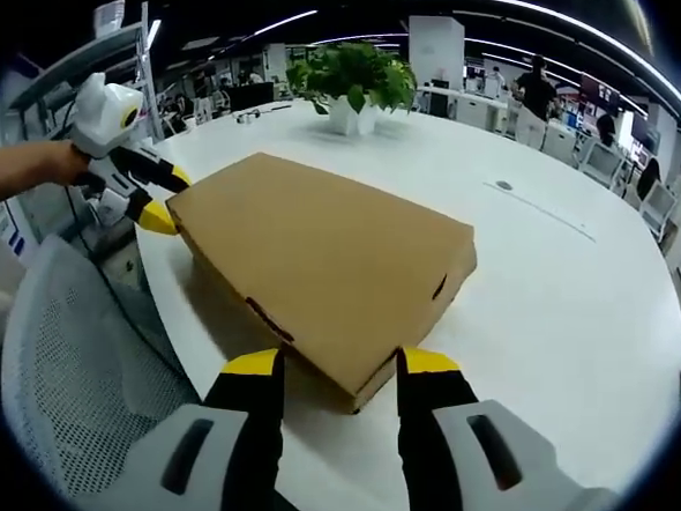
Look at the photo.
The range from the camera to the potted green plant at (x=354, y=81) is 51 centimetres.
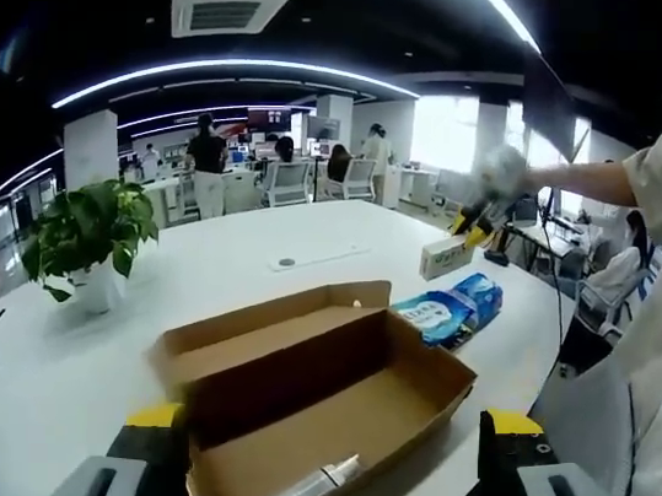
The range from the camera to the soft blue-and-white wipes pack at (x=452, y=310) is 41 centimetres.
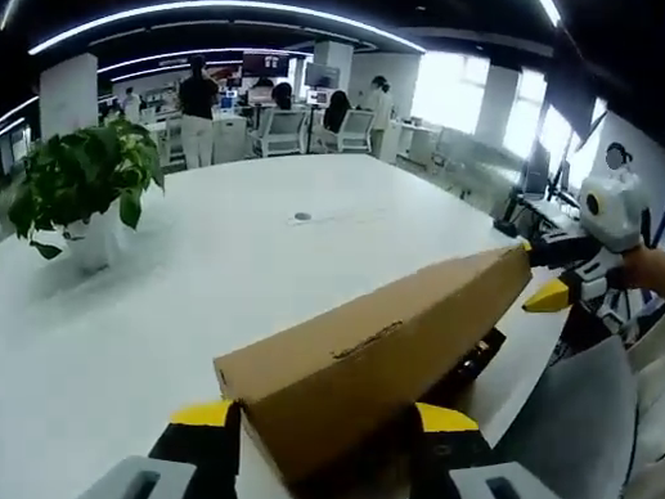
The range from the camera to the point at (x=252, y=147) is 279 centimetres.
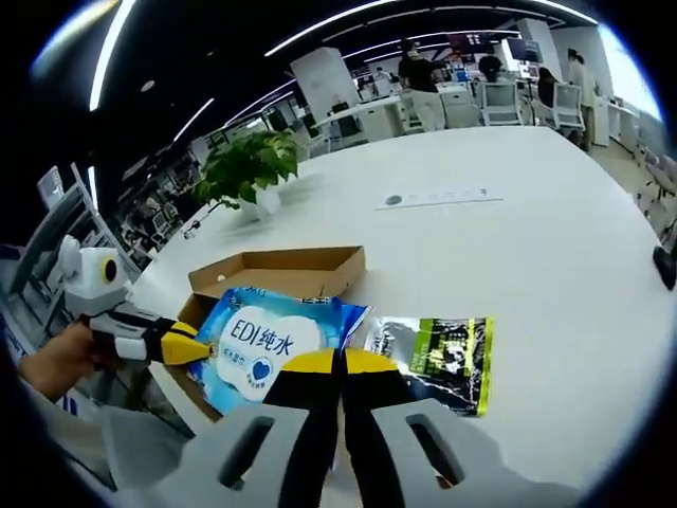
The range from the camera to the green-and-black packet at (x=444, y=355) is 21 centimetres.
